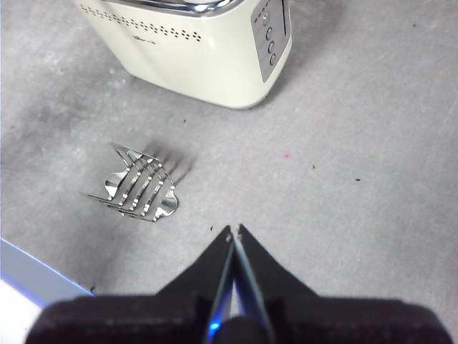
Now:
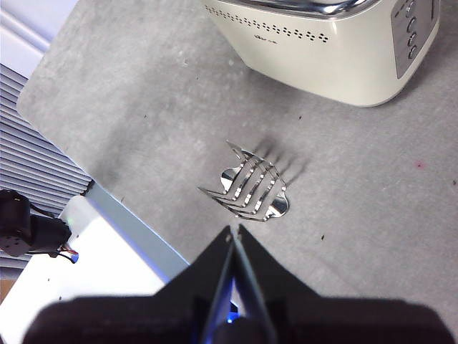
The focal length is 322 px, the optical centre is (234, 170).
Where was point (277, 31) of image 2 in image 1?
[154, 30]
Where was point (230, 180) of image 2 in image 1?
[113, 186]
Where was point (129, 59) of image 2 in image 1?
out of view
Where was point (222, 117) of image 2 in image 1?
[104, 124]
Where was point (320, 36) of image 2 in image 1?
[194, 34]
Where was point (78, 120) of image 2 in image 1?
out of view
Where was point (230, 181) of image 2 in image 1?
[115, 188]
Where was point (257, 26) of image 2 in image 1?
[135, 25]
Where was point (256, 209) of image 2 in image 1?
[145, 211]
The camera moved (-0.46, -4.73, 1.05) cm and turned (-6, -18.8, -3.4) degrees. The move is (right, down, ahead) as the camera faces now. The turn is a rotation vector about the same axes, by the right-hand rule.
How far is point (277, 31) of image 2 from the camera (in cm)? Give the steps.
Same point in image 1: (154, 30)
Lens distortion: small
Corrected for the turn = (154, 30) rotated by (6, 18.8, 3.4) degrees = (270, -10)
Parallax in y = -10 − 31 = -41 px
Pixels from centre = -10 − 170 = -180 px
Depth = (focal length × move down − pixels from centre × move ahead) / parallax = (322 × (-4.73) − (-180) × 1.05) / (-41) = (-1523.06 − (-189)) / (-41) = -1334.06 / (-41) = 32.5 cm
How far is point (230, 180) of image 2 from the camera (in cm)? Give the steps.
Same point in image 1: (113, 186)
Lens distortion: small
Corrected for the turn = (113, 186) rotated by (6, 18.8, 3.4) degrees = (224, 148)
Parallax in y = 148 − 180 = -32 px
Pixels from centre = 148 − 170 = -22 px
Depth = (focal length × move down − pixels from centre × move ahead) / parallax = (322 × (-4.73) − (-22) × 1.05) / (-32) = (-1523.06 − (-23.1)) / (-32) = -1499.96 / (-32) = 46.9 cm
